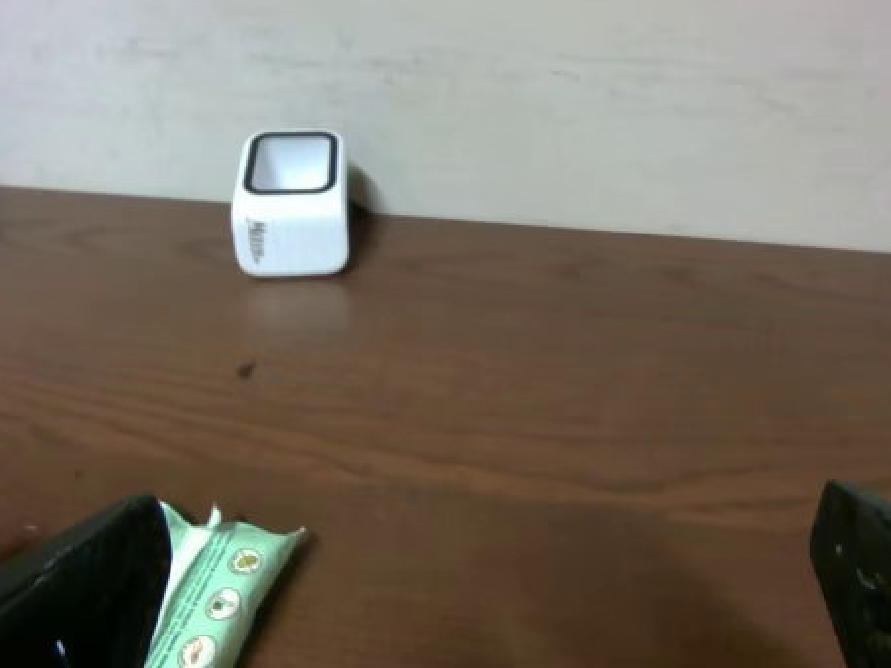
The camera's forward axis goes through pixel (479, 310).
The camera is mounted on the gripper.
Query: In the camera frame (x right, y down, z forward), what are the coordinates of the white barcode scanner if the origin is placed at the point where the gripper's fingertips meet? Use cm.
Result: -14.3, -11.8, 39.2
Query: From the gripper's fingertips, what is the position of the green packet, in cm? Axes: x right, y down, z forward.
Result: -10.0, 6.4, 16.0
